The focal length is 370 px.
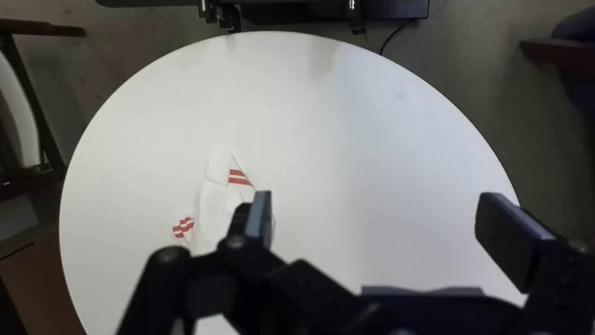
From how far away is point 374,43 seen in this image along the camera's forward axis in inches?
54.54

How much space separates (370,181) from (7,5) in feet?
5.583

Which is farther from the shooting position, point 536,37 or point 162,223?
point 536,37

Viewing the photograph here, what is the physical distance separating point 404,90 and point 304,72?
0.163 meters

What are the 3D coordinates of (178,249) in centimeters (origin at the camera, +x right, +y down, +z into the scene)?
(-3.5, 2.4, 11.0)

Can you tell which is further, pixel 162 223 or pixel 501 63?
pixel 501 63

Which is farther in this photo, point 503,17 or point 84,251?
point 503,17

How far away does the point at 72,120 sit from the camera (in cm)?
158.9

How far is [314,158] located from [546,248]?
530mm

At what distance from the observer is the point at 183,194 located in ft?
2.338

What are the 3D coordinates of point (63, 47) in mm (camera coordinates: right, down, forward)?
(-940, -485, 1514)

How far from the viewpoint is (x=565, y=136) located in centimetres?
133.8

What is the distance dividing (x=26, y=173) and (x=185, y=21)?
77.3 cm

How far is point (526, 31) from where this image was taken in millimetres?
1276

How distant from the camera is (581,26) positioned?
3.449 feet

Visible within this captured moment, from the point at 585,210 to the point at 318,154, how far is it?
1.304 meters

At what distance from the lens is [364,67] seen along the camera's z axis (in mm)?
592

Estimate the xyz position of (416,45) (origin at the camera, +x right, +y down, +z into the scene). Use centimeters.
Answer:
(43.3, -44.5, 135.1)

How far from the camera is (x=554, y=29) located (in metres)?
1.244

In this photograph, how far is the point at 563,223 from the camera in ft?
4.657

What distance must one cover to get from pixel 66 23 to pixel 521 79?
1740mm

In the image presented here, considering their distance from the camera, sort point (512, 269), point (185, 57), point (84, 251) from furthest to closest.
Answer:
point (84, 251) → point (185, 57) → point (512, 269)

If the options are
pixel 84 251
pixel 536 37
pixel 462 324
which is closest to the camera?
pixel 462 324
